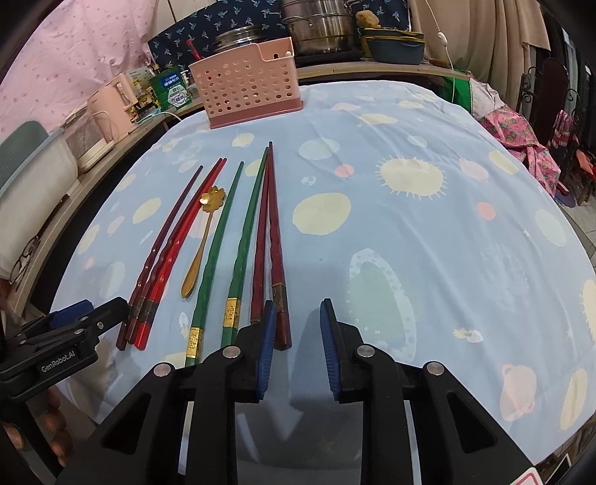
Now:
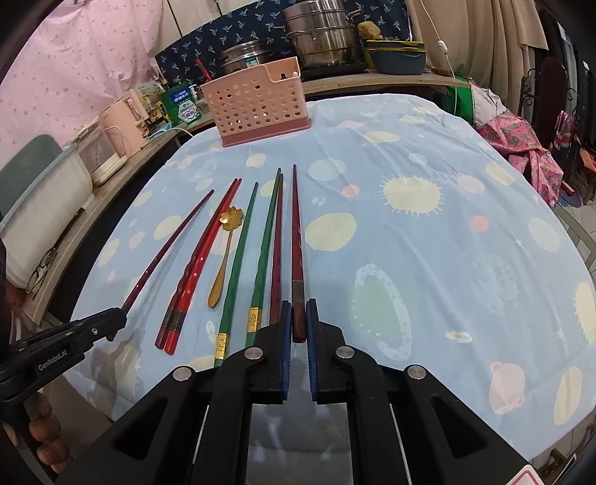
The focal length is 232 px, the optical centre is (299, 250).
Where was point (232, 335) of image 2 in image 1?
[206, 330]
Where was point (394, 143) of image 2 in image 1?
[392, 125]
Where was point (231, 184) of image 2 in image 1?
[215, 164]
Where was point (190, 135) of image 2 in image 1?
[179, 119]
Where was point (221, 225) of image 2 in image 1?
[201, 206]
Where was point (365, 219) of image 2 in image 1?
[360, 200]
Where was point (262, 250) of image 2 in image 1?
[244, 234]
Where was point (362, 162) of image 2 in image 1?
[357, 142]
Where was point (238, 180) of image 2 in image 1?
[223, 160]
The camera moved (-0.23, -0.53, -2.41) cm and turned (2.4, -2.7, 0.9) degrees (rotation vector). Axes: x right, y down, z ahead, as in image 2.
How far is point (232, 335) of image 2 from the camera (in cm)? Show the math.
In image 1: (206, 330)
Lens distortion: too large to triangulate
Depth ≈ 15.5 cm
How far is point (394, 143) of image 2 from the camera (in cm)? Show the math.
In image 1: (392, 125)
Lens distortion: too large to triangulate
Depth ≈ 27.3 cm
